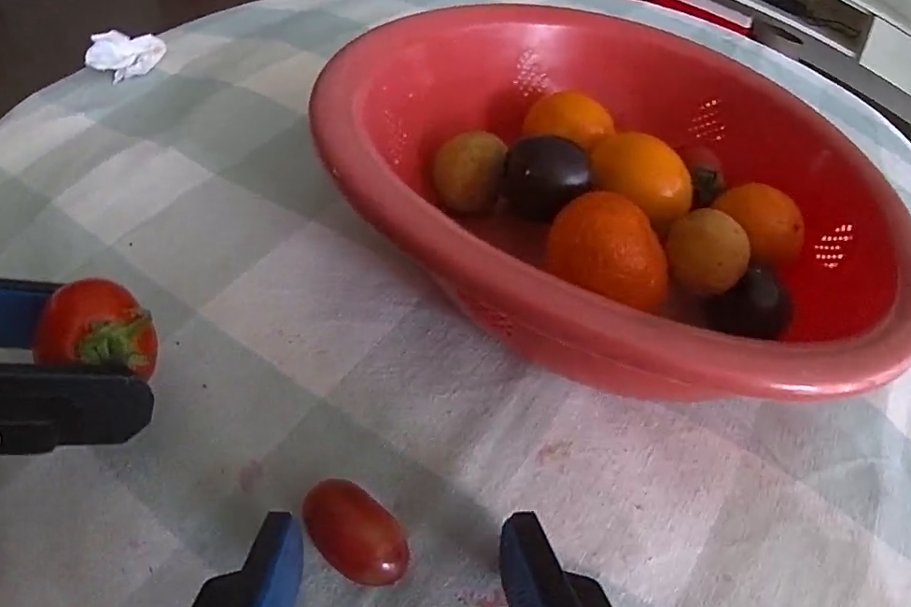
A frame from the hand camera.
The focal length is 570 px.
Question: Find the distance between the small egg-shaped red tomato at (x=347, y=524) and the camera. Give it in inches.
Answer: 5 in from the camera.

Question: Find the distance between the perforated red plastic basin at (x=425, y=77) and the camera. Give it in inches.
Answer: 7 in from the camera.

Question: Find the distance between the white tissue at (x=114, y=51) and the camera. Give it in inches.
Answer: 10 in from the camera.

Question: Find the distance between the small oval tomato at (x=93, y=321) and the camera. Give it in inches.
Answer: 5 in from the camera.

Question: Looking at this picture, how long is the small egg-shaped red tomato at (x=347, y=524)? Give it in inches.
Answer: It comes to about 1 in.

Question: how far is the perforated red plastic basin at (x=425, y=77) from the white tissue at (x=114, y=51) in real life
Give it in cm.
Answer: Roughly 21 cm in a straight line.

